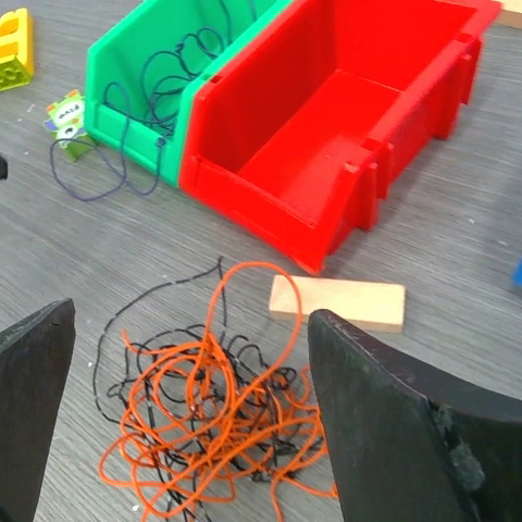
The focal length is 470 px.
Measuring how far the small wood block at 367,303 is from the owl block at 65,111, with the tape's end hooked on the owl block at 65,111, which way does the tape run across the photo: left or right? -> right
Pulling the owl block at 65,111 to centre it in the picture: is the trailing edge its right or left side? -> left
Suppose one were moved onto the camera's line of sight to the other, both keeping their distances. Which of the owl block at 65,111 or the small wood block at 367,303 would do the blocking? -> the small wood block
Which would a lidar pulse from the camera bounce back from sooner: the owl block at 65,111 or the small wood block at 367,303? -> the small wood block
